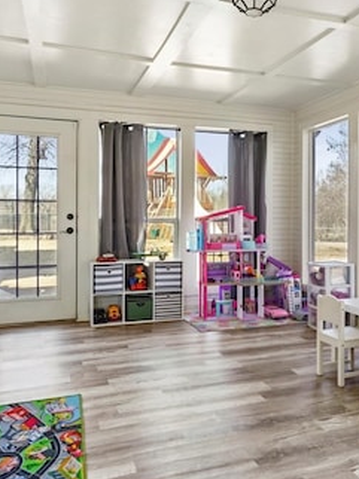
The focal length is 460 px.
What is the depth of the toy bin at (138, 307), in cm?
498.8
